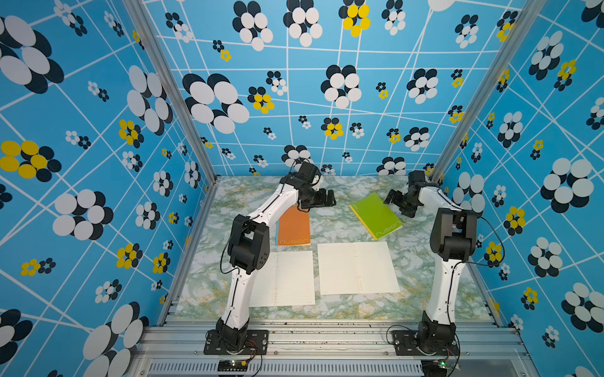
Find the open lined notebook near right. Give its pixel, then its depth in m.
(354, 267), 0.927 m
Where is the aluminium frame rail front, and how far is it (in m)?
(323, 347), 0.749 m
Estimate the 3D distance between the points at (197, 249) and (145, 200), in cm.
29.2
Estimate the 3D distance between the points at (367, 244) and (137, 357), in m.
0.897
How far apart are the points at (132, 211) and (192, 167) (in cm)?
40.1
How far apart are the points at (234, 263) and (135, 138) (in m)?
0.521
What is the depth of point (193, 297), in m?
0.849
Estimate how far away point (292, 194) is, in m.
0.686
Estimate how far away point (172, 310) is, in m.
0.841
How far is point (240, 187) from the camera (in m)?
1.196
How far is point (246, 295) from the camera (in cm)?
61.4
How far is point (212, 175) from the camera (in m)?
1.233
